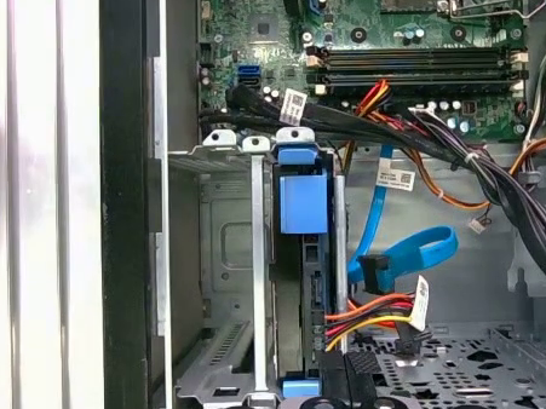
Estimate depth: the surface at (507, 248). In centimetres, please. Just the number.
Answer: 36.0
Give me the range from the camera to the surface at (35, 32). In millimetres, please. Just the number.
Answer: 393
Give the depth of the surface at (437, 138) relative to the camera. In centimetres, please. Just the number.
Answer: 29.5
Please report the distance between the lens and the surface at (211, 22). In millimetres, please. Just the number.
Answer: 361
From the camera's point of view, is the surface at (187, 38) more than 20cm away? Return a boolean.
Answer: True
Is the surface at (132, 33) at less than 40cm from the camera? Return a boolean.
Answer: True
